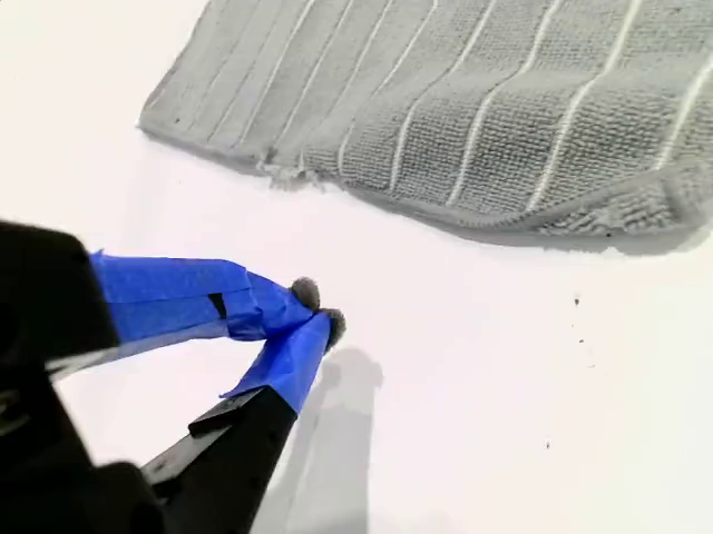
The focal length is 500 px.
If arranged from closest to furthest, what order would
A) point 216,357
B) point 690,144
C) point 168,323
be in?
point 168,323 < point 690,144 < point 216,357

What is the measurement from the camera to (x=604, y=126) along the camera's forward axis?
5.00 inches

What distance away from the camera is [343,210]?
0.604 ft

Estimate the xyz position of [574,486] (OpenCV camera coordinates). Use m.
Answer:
(0.049, 0.050, 0.116)

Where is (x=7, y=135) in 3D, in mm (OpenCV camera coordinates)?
(-294, -109, 419)

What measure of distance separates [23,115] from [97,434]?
1.031 ft

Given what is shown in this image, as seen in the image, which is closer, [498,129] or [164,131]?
[498,129]

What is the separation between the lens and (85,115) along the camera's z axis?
35.6 centimetres

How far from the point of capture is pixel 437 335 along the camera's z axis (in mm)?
147

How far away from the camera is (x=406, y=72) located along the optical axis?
7.18 inches

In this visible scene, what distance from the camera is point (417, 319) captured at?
6.00 inches

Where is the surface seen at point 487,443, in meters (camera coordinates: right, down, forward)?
(0.032, 0.045, 0.129)

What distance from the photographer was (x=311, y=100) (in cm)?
21.3

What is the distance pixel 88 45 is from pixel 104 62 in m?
0.037

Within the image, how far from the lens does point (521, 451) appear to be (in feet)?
0.407

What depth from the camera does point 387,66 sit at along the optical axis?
0.191 meters

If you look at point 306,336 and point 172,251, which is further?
point 172,251

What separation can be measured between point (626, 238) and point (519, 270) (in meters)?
0.027

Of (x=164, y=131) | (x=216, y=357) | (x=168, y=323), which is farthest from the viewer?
(x=164, y=131)

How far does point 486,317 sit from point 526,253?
21 millimetres

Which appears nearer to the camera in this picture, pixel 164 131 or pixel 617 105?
pixel 617 105

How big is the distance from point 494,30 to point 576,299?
0.312 feet

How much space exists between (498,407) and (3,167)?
0.434m
